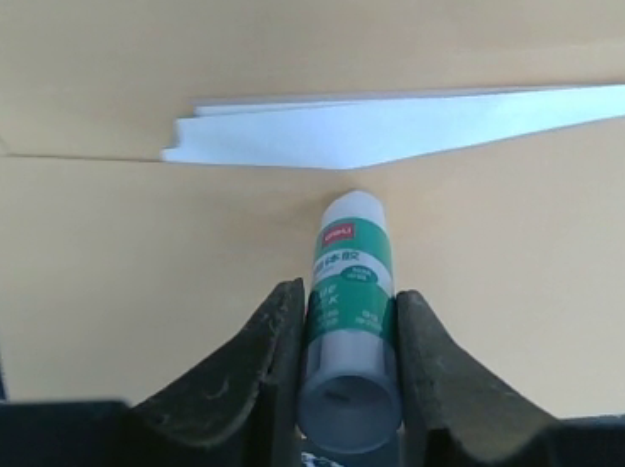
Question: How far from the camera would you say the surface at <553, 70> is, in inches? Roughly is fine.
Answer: about 7 inches

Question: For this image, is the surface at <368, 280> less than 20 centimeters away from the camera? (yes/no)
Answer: yes

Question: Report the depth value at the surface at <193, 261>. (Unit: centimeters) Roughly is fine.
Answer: about 19 centimeters

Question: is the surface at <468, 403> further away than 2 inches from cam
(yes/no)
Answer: yes

